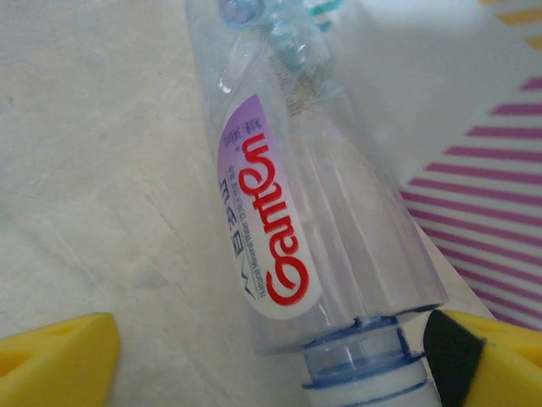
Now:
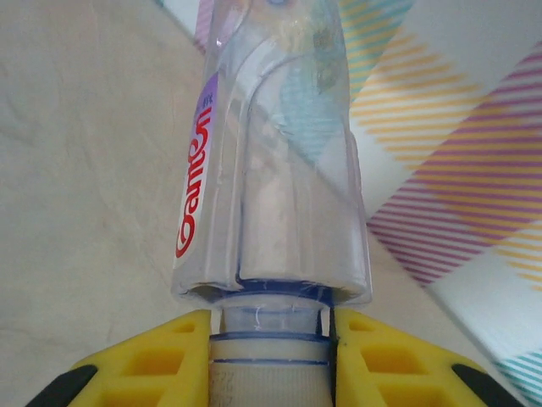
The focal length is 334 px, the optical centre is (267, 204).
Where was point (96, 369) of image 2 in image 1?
on the gripper
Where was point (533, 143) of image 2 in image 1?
out of view
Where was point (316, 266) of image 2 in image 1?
moved
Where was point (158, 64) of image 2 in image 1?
out of view
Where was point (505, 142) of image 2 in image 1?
out of view
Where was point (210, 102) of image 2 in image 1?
moved
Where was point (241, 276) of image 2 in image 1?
moved
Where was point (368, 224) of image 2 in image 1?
[403, 194]
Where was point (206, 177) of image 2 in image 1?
moved
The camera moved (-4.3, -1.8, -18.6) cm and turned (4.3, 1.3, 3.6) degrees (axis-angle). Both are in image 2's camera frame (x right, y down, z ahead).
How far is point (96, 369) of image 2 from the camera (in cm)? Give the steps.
Match in image 1: it moves with the camera, so can't triangulate
Depth ≈ 6.2 cm
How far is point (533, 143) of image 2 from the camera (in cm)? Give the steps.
Match in image 1: out of view, so can't triangulate
Depth ≈ 22.6 cm
